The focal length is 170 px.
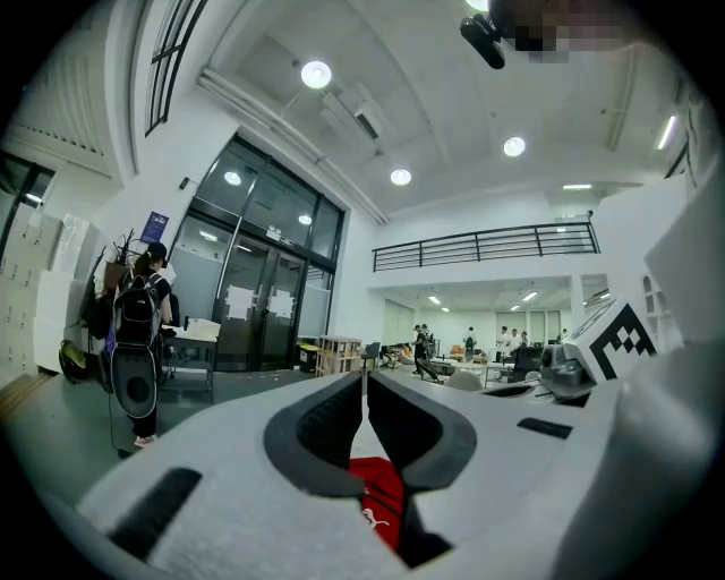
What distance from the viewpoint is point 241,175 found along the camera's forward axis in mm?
2605

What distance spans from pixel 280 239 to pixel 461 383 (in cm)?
376.1

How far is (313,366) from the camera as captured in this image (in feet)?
11.28

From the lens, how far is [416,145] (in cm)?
336.3

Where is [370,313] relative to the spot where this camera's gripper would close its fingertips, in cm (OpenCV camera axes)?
(23.9, 70.3, 524.9)

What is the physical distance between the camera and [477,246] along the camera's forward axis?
3782mm

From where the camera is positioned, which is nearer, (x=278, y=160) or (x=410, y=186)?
(x=278, y=160)

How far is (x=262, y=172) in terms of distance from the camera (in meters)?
2.96

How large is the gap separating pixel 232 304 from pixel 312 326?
1895mm

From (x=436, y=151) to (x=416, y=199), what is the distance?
1749mm

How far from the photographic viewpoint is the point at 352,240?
4.79m

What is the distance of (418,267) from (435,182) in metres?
2.58

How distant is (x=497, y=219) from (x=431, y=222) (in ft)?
6.20

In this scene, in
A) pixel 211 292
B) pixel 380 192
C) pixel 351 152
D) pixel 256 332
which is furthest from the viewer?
pixel 380 192

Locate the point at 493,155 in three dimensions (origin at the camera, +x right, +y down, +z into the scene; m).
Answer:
(3.250, -3.346, 2.996)

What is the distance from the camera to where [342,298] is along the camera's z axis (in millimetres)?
4359

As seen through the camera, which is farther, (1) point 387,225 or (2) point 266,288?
(1) point 387,225

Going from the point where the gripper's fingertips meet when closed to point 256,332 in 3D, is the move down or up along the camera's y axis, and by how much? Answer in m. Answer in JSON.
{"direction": "down", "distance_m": 0.759}

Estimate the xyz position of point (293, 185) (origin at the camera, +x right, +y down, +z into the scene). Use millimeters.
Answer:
(-1700, -2566, 3664)

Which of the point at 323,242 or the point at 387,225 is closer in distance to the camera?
the point at 323,242

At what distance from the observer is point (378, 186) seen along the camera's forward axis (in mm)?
4787

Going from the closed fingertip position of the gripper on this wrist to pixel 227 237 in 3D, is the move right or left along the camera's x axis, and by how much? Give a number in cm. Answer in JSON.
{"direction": "left", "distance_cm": 238.5}

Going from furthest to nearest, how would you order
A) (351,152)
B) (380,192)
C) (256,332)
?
(380,192) > (351,152) > (256,332)

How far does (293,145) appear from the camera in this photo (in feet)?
9.86

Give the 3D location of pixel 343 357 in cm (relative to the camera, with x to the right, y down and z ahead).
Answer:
(-31.5, 111.1, 266.7)

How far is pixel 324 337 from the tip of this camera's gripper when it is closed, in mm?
2977

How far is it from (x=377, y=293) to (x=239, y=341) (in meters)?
4.21
